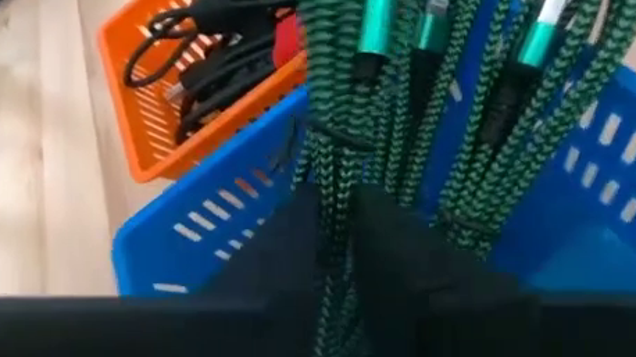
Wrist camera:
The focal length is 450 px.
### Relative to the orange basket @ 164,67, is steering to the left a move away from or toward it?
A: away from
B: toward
B

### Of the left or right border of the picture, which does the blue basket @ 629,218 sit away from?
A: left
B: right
A

